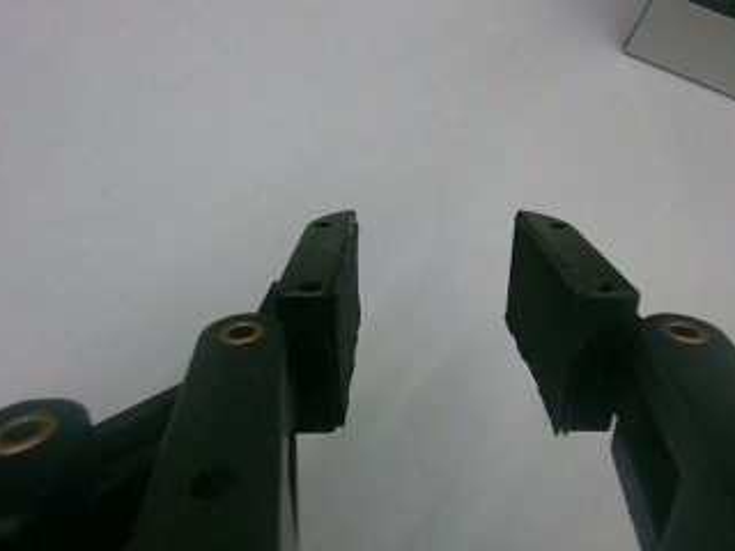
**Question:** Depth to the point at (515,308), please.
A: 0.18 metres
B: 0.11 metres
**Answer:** B

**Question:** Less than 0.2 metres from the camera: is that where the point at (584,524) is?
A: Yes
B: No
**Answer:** A

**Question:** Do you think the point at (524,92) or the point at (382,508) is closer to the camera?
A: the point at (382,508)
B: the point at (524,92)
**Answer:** A

